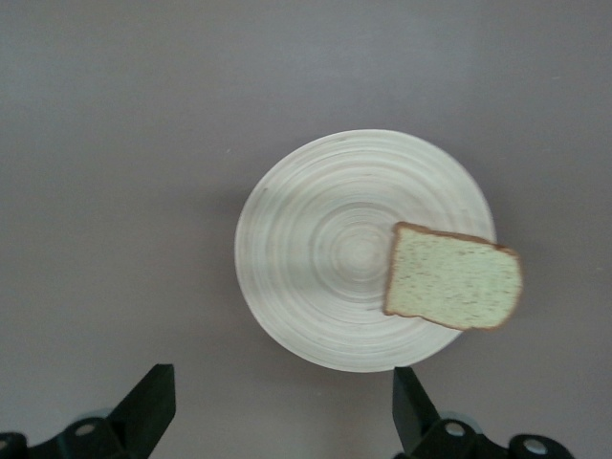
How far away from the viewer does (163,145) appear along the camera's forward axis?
44.2cm

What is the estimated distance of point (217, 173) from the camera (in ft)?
1.47

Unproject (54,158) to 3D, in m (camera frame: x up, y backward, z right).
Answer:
(0.093, -0.455, -0.315)

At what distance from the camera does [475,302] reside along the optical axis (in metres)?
0.41

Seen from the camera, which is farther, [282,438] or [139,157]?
[282,438]

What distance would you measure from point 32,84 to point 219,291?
331 millimetres

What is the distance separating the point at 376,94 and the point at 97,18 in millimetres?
320

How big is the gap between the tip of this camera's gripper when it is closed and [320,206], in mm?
291

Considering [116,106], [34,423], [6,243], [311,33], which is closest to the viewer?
[311,33]

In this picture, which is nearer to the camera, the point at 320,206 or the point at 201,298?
the point at 320,206

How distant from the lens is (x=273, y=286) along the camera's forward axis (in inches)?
18.01

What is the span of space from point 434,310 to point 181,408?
399mm

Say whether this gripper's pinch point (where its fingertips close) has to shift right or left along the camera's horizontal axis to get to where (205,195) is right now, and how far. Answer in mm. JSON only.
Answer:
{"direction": "left", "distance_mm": 118}

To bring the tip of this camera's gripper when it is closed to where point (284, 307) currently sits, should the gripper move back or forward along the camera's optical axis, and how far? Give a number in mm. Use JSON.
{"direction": "forward", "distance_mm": 299}

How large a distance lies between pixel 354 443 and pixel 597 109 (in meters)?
0.53

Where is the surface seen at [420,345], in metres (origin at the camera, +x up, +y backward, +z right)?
(-0.139, -0.458, 0.138)

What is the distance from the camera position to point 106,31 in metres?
0.41

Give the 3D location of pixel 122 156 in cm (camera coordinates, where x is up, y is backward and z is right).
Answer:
(9.4, -44.9, -22.7)

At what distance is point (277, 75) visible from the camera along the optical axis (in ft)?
1.35

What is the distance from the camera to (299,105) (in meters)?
0.42

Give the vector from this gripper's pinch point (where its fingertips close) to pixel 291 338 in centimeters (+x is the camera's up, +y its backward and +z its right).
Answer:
(-7.2, -30.7, -1.2)

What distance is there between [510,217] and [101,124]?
0.50 metres

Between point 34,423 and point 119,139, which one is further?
point 34,423

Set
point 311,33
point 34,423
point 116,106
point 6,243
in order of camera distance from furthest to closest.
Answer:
point 34,423 > point 6,243 > point 116,106 > point 311,33

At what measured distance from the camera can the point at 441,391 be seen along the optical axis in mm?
515

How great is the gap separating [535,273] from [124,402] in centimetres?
48.1

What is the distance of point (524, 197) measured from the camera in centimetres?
43.2
